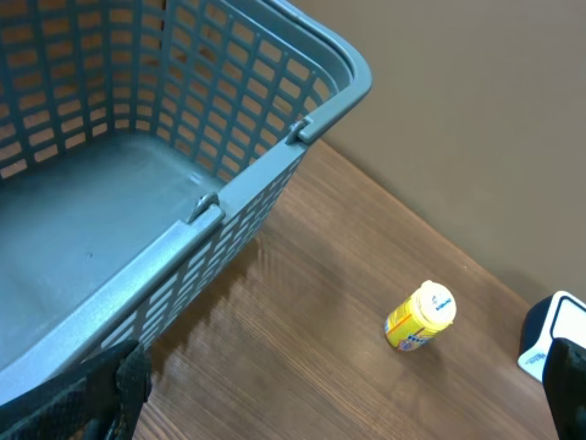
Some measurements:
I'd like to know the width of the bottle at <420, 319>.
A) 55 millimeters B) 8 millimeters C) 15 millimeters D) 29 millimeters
A
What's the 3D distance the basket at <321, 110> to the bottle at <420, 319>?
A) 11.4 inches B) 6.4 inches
A
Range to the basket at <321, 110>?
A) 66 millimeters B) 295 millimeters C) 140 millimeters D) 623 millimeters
B
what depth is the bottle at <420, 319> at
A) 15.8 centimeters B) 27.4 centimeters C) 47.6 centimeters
C
